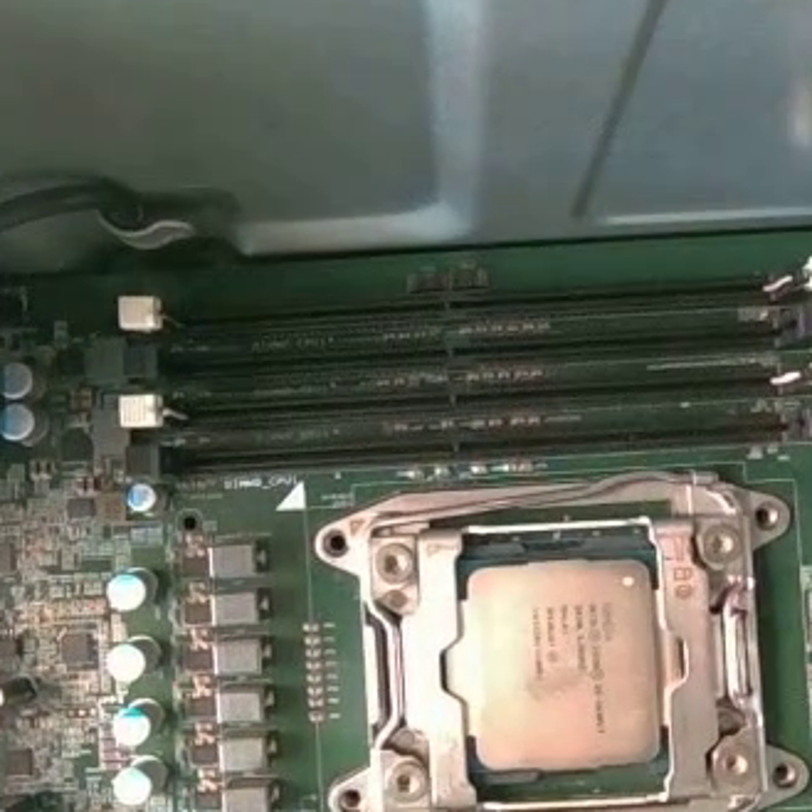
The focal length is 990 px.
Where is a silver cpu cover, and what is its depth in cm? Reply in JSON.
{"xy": [578, 660], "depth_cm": 20.4}
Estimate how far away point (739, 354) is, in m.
0.21
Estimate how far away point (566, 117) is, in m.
0.15
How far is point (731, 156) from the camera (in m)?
0.17
